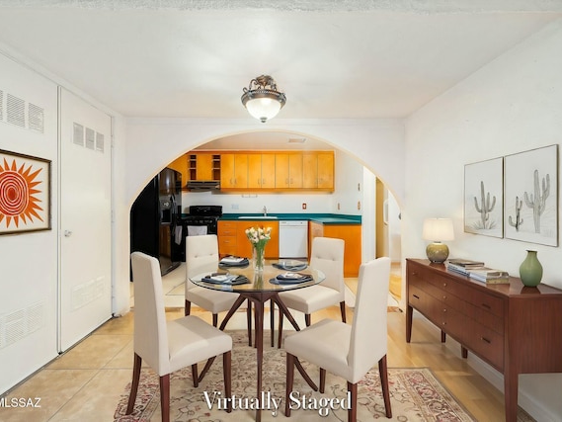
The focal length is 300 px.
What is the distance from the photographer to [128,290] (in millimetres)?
3779

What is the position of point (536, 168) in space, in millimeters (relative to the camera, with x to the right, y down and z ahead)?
(1603, -267, 1963)

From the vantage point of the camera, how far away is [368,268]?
1679 mm

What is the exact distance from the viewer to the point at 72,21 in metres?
1.77

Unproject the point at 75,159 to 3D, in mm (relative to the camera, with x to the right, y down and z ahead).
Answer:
(-1971, -493, 2843)

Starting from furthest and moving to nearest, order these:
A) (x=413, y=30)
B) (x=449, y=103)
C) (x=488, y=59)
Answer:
(x=449, y=103), (x=488, y=59), (x=413, y=30)

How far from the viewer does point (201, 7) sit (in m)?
1.48

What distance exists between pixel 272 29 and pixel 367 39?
0.64 m

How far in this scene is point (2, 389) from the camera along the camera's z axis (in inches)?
80.2

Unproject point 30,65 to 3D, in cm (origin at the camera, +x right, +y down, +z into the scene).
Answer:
(-193, -112, 227)

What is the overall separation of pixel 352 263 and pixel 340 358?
3.71 meters

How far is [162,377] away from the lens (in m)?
1.65

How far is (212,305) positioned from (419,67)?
259 cm

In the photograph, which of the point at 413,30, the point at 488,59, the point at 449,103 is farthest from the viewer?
the point at 449,103

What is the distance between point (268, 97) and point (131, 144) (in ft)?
7.48

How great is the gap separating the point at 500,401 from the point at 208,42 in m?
3.12

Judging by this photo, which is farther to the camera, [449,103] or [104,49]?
[449,103]

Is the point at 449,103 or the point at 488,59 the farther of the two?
the point at 449,103

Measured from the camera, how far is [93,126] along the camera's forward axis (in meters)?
3.13

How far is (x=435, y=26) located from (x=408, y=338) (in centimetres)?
262

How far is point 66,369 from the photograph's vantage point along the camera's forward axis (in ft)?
7.90

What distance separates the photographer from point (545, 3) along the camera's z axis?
61.6 inches

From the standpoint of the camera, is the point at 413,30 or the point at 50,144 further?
the point at 50,144
